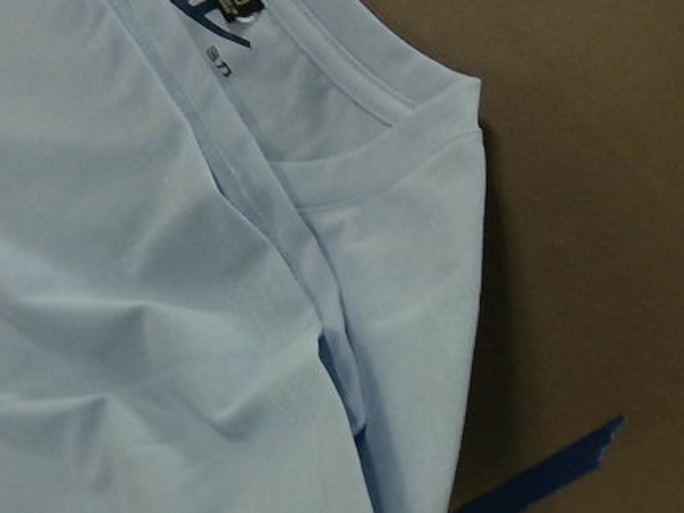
what depth is the point at (450, 144) at
A: 93 cm
B: 13 cm
C: 48 cm
D: 25 cm
=> D
what depth is the point at (168, 293) at
A: 13 cm
B: 56 cm
C: 28 cm
D: 115 cm
=> C
what depth is the point at (558, 502) at
A: 11 cm
B: 24 cm
=> B
what depth is the point at (186, 349) at
A: 5 cm
B: 26 cm
C: 12 cm
D: 56 cm
=> B
what depth is the point at (665, 374) at
A: 23 cm
B: 38 cm
=> A
